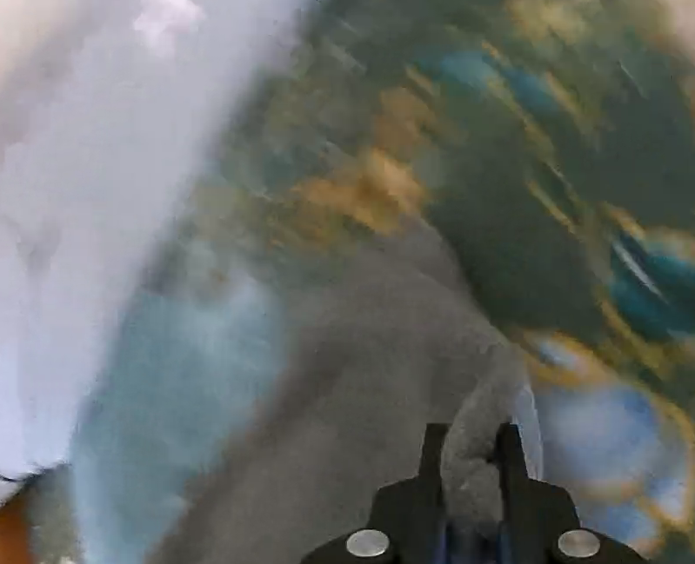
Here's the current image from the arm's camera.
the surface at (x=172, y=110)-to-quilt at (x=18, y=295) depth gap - 24.6 cm.
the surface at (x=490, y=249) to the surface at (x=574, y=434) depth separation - 4.1 cm.
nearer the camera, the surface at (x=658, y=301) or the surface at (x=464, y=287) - The surface at (x=658, y=301).
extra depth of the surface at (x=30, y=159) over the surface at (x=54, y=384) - 13.9 cm.
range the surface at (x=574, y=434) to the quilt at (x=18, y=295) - 73.9 cm.
